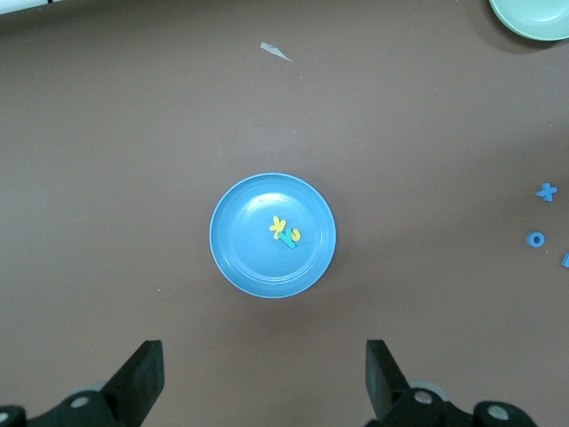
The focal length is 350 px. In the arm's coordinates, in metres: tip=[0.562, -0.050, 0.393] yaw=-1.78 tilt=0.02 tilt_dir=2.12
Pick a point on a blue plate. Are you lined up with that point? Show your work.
Blue plate: pixel (271, 227)
Where the gripper would land: (285, 230)
Gap right in the image ≈ -0.022 m
Gap up in the image ≈ 0.007 m
Image right, in the arm's axes = (cos(yaw), sin(yaw)) = (cos(-1.78), sin(-1.78)) = (-0.208, -0.978)
Image up, in the arm's axes = (-sin(yaw), cos(yaw)) = (0.978, -0.208)
Move = gap right * image right + gap up * image up = -0.022 * (-0.208, -0.978) + 0.007 * (0.978, -0.208) = (0.011, 0.020) m
Goal = tip + move = (0.562, -0.050) + (0.011, 0.020) = (0.573, -0.030) m
Length of the move = sqrt(0.011^2 + 0.020^2) = 0.023 m
Lined up (within 0.02 m)? 0.023 >= 0.02, so no
